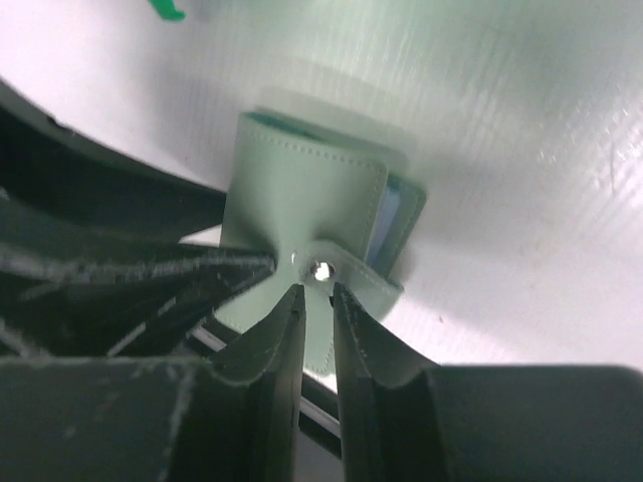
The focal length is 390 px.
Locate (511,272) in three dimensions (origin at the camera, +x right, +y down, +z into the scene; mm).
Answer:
(69, 10, 148)

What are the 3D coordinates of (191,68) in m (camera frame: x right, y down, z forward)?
(-0.064, -0.083, 0.184)

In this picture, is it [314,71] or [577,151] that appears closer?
[577,151]

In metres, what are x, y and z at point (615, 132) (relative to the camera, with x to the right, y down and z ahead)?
(0.089, -0.035, 0.121)

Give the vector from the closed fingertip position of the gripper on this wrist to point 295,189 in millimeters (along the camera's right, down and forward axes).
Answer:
(-11, -40, 9)

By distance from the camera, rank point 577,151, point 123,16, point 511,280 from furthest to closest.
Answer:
point 123,16 → point 511,280 → point 577,151

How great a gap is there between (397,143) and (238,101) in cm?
7.7

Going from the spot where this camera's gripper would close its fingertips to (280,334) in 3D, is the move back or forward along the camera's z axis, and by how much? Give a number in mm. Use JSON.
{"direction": "back", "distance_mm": 56}

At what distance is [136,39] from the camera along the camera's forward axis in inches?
7.62

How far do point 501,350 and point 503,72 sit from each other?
105 millimetres

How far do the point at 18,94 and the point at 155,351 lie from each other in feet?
0.32

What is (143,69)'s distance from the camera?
0.646 ft

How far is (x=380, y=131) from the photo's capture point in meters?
0.15

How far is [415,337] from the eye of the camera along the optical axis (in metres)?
0.17

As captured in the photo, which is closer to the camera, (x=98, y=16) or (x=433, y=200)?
(x=433, y=200)

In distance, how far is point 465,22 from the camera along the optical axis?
0.421 feet

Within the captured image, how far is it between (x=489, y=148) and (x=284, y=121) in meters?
0.08

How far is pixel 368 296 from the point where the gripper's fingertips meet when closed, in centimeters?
2.2

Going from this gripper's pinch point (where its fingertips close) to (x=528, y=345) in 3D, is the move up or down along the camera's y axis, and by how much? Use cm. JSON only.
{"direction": "down", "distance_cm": 2.2}

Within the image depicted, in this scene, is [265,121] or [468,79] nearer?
[468,79]

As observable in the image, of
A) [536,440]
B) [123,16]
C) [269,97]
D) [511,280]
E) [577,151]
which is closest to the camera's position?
[536,440]

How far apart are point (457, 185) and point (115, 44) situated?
0.608ft

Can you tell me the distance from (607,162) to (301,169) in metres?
0.10

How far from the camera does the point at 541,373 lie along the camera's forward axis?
1.34 inches

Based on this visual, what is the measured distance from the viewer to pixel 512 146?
134mm

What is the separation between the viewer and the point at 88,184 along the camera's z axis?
0.15 metres

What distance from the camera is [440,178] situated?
5.82 inches
